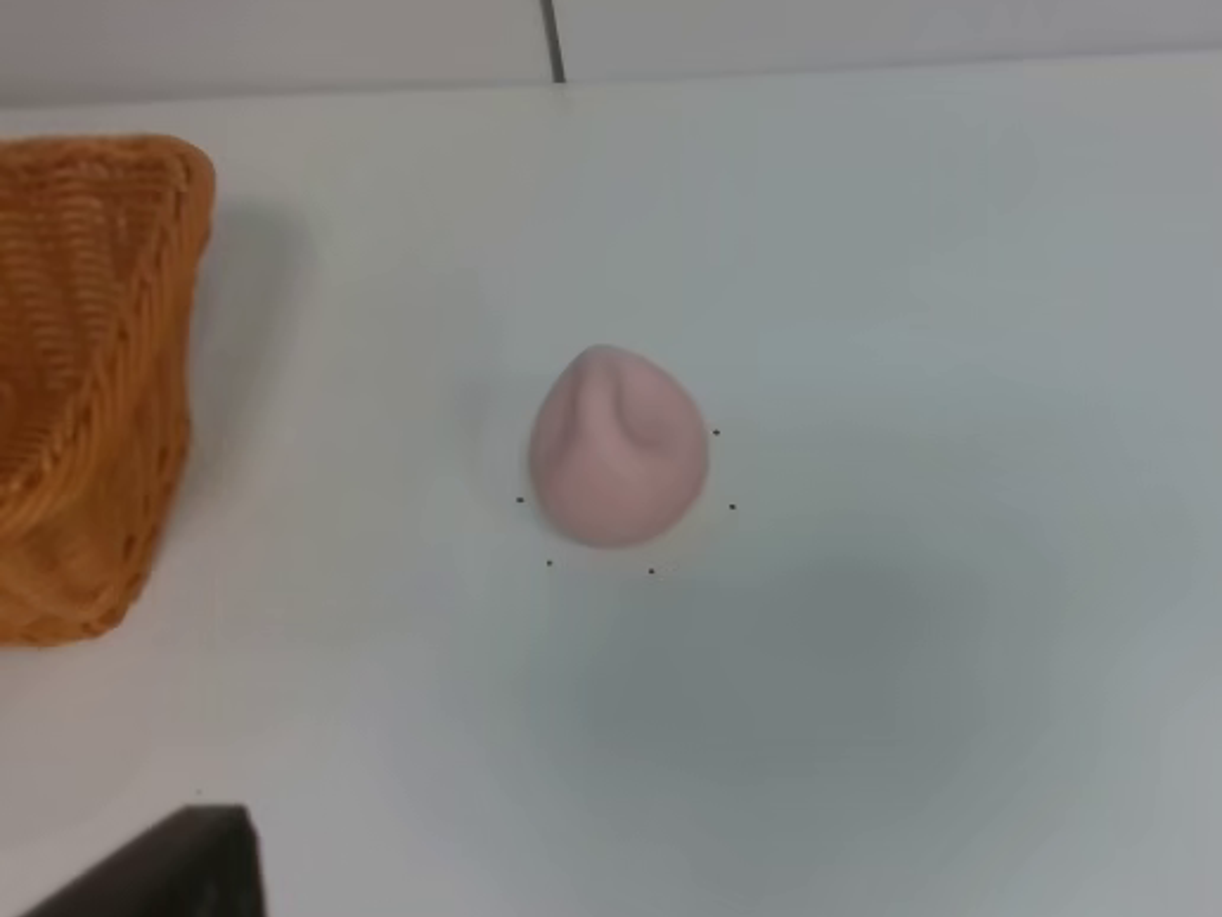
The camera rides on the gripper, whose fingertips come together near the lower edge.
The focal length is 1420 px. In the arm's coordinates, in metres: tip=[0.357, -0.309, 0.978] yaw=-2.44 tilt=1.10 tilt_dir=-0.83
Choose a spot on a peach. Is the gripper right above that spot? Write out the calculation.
Peach: at (619, 446)
Where the gripper would land: below the picture
Offset right in the picture ~ -0.064 m
Offset up in the picture ~ 0.277 m
Picture right, in the arm's axes = (cos(yaw), sin(yaw)) = (cos(-2.44), sin(-2.44)) = (-0.764, -0.645)
Picture up, in the arm's axes = (-sin(yaw), cos(yaw)) = (0.645, -0.764)
Move = offset right * picture right + offset up * picture up = -0.064 * (-0.764, -0.645) + 0.277 * (0.645, -0.764) = (0.228, -0.170) m
New position = tip + move = (0.357, -0.309) + (0.228, -0.170) = (0.585, -0.479) m
Distance to move = sqrt(0.228**2 + (-0.170)**2) = 0.284 m
Lined up (within 0.02 m)? 0.284 >= 0.02, so no
